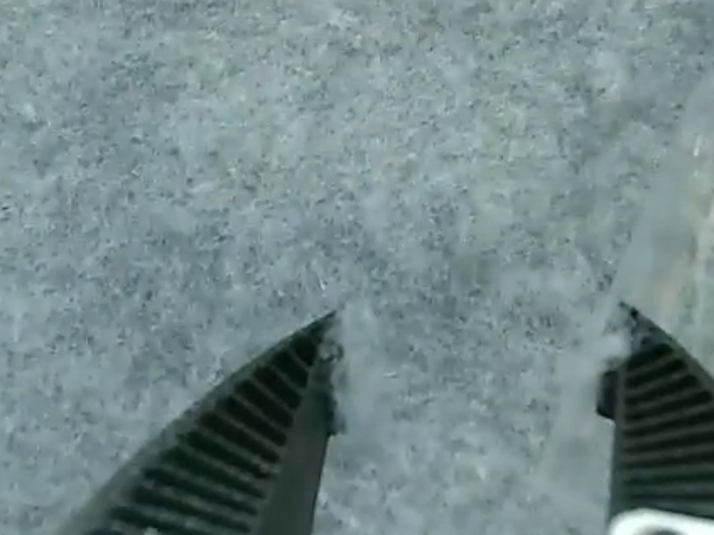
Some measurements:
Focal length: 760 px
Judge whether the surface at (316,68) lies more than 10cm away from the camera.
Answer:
Yes.
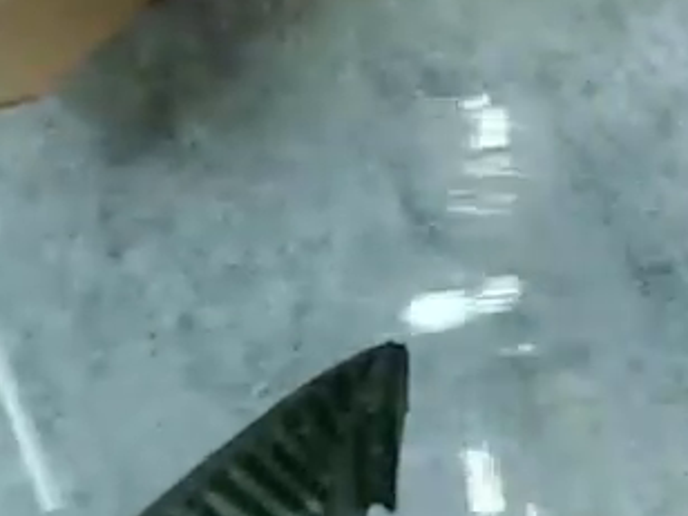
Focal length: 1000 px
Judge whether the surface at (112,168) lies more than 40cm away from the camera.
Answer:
No.
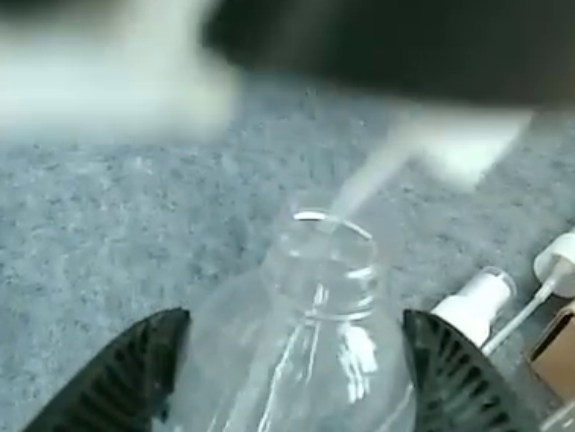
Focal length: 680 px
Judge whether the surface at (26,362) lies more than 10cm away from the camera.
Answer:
Yes.
